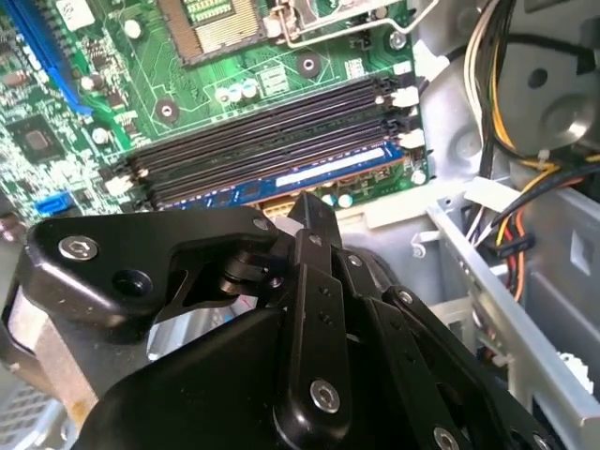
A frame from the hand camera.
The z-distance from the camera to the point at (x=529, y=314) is 24 centimetres.
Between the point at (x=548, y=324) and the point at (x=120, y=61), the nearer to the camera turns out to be the point at (x=120, y=61).
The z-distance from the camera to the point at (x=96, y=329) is 6 centimetres.
